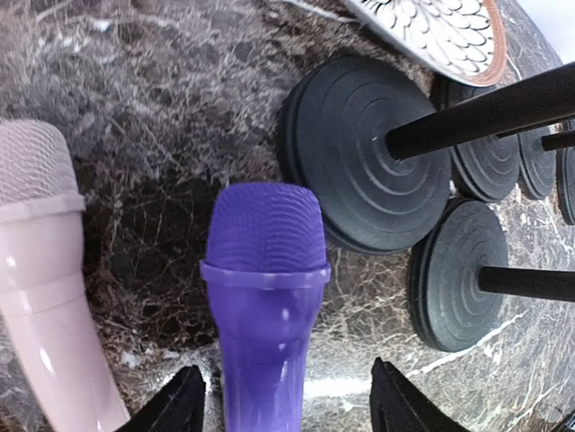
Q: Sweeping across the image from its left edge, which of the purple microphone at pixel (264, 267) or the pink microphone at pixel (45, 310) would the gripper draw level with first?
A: the pink microphone
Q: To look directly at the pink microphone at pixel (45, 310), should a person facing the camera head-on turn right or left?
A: right
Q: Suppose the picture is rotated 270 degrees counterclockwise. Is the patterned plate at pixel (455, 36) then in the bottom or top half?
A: bottom
